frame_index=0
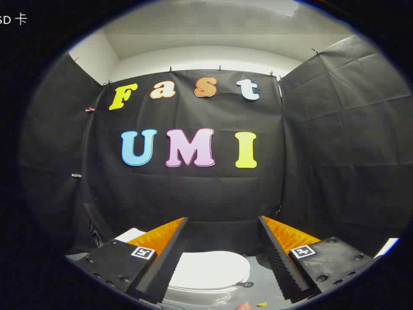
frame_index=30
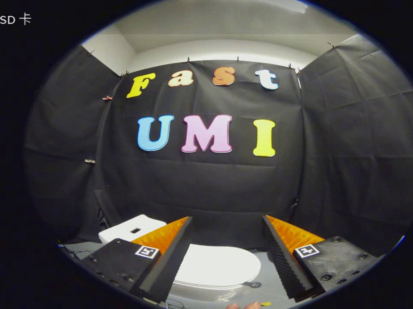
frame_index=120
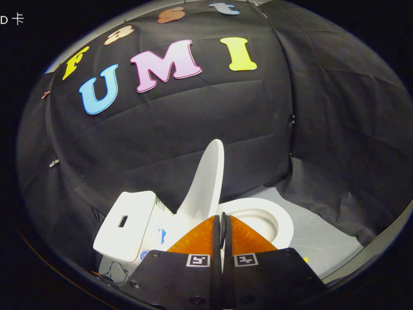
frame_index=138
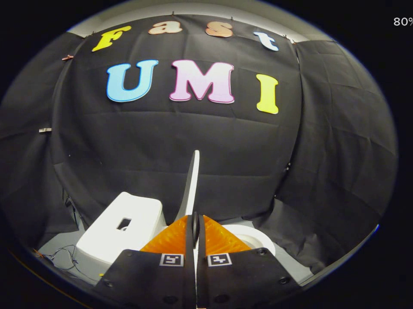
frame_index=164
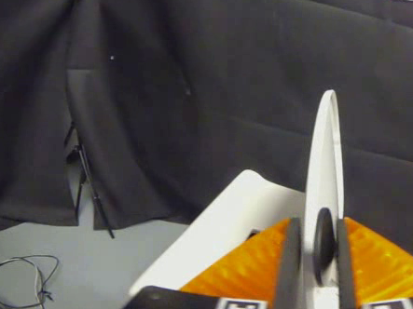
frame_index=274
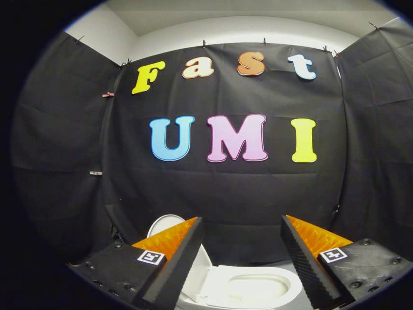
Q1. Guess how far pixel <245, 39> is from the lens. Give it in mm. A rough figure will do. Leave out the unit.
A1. 954

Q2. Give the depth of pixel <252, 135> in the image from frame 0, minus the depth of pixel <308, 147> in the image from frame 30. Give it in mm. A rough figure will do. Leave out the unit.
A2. 207

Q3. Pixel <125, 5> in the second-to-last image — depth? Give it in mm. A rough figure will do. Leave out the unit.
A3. 933

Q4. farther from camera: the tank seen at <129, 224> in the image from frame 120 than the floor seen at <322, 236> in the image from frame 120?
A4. No.

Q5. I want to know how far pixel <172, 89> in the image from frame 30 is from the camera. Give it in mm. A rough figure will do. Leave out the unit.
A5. 1122

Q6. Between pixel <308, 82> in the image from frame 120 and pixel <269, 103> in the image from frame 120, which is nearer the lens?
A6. pixel <308, 82> in the image from frame 120

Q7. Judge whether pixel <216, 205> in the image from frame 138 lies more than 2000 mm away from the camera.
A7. No.

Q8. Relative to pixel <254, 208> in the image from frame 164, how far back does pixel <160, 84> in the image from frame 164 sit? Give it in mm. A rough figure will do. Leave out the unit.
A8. 476

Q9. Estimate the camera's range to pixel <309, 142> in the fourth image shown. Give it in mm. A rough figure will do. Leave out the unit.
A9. 766

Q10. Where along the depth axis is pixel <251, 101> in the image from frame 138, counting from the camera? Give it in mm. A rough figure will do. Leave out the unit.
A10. 770

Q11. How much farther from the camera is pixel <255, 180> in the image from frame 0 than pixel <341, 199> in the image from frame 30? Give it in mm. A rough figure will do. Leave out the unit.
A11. 525

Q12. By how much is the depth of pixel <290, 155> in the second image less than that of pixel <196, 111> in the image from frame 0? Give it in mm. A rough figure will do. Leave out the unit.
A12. 195

